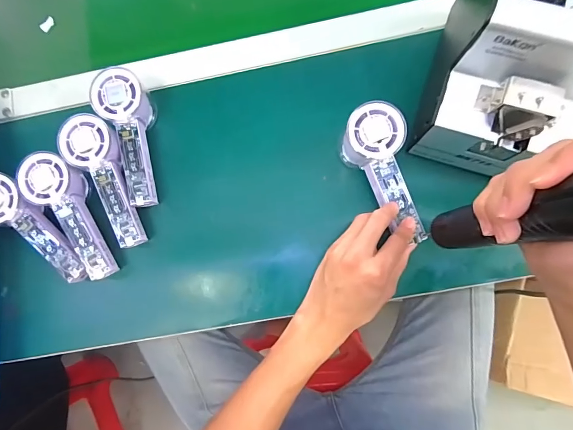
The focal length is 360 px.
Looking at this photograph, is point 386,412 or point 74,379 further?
point 74,379

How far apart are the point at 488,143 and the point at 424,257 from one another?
127 mm

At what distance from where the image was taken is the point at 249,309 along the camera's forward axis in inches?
15.61

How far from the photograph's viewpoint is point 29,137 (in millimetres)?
456

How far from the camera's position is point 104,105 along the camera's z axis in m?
0.380

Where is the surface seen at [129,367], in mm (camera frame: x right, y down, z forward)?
(-538, 522, 1139)

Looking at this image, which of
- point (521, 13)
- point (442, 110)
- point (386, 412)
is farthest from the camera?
point (386, 412)

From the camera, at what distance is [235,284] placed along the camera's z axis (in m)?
0.407

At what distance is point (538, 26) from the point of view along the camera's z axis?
0.983 feet

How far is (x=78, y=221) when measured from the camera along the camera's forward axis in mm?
371

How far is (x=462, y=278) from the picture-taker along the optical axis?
407 millimetres

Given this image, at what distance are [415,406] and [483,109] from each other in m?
0.417

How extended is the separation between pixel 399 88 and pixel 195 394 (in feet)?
1.716

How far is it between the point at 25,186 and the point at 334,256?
1.095 feet

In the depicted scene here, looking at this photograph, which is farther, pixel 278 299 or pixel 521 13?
pixel 278 299

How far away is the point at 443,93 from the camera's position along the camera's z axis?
35.7cm

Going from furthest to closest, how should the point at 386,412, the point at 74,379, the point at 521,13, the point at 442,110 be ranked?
the point at 74,379
the point at 386,412
the point at 442,110
the point at 521,13

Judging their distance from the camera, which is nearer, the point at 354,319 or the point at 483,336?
the point at 354,319

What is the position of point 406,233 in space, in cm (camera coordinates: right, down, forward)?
(11.7, 1.9, 36.5)

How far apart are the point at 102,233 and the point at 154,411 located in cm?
106.3

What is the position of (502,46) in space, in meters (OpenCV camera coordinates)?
(0.172, -0.135, 0.317)

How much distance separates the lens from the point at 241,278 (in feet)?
1.346

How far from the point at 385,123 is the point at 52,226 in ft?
1.228
